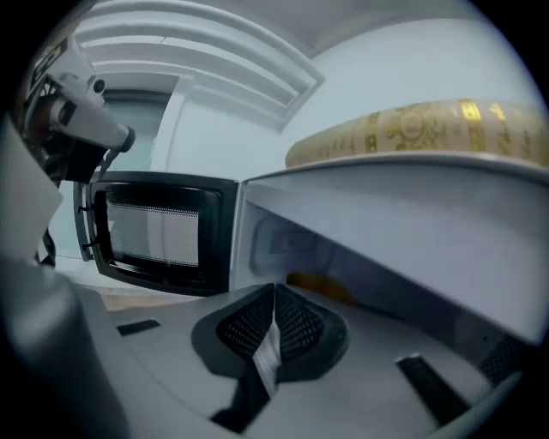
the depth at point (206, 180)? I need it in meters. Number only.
0.183
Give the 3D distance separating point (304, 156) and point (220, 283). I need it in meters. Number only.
0.261
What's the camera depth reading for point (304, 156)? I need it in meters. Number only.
0.093
